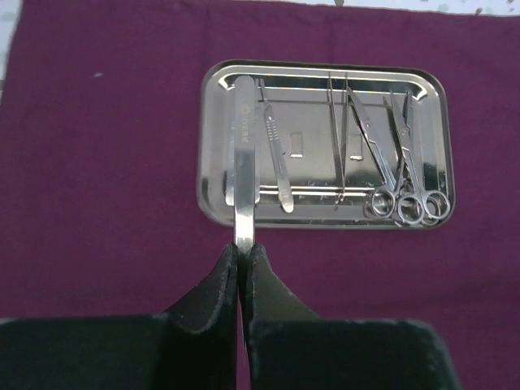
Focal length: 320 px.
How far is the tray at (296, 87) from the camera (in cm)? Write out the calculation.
Actual size ~ 24.4 cm
Edge pixels: (200, 141), (450, 151)
Size in the image = sqrt((450 - 200)**2 + (151 - 141)**2) = 250 px
Distance = focal length * actual size / size in the image = 320 * 24.4 / 250 = 31.2 cm
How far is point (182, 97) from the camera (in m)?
0.307
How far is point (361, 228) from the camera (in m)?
0.294
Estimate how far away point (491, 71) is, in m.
0.338
